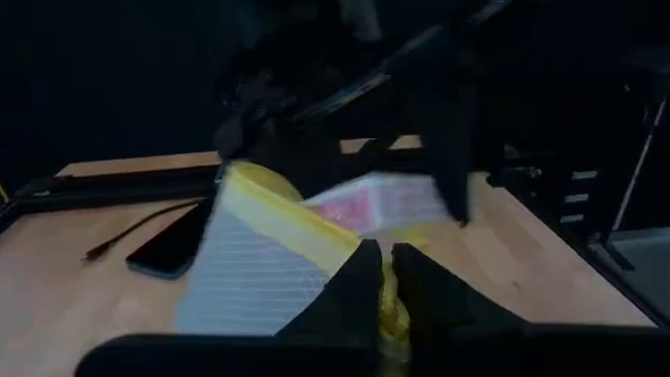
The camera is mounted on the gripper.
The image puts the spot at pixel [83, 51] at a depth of 109.5 centimeters.
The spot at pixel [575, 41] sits 53.6 centimeters from the camera.
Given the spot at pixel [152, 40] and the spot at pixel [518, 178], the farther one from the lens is the spot at pixel [152, 40].
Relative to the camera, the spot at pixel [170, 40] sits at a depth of 109.1 centimeters.
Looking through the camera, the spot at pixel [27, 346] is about 34.0 centimeters away.
